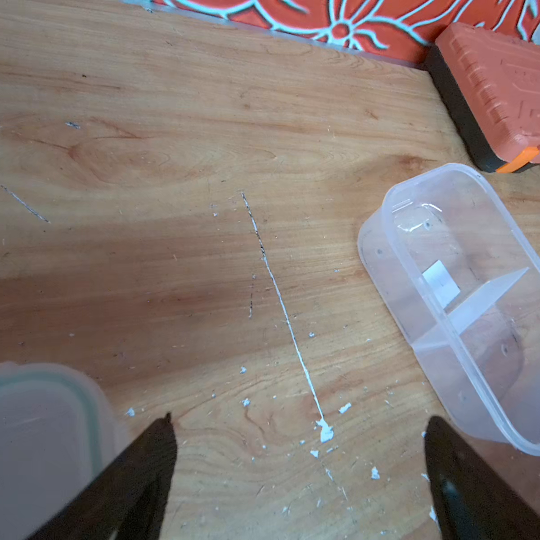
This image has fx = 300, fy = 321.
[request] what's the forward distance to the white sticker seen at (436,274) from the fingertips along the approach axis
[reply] 19.5 cm
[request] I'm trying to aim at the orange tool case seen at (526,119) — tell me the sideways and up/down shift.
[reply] 27.5 cm to the right, then 6.7 cm up
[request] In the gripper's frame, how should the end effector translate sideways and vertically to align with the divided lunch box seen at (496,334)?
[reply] 19.6 cm to the right, then 10.5 cm down
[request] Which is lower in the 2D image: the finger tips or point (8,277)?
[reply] the finger tips
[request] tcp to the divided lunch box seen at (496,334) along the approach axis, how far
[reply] 17.1 cm
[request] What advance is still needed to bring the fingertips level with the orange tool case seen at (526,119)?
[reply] 33.1 cm
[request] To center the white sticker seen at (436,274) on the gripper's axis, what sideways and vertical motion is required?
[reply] 13.7 cm to the right, then 5.6 cm down
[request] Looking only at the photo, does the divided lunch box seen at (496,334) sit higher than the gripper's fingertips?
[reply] yes
